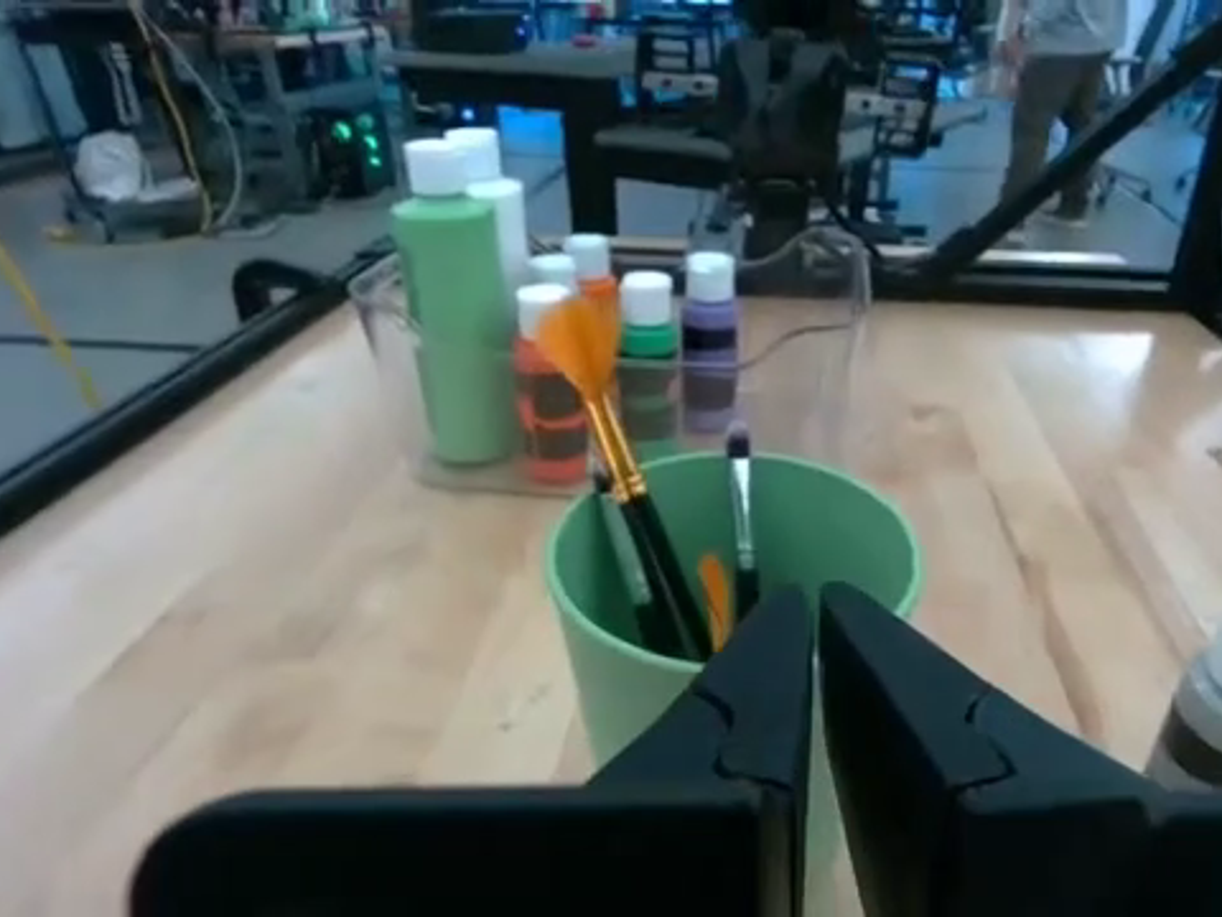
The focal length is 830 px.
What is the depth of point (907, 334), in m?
0.65
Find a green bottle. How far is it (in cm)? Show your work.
Location: (444, 220)
Opposite edges: (429, 141), (484, 462)
Size in pixels = sqrt((484 - 429)^2 + (462 - 141)^2) = 326 px
Real size: about 16.2 cm
Distance from the camera = focal length * real size / size in pixels = 830 * 16.2 / 326 = 41.2 cm
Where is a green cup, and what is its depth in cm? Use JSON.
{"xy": [833, 533], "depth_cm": 22.1}
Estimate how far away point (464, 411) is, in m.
0.43
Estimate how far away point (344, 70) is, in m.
4.55
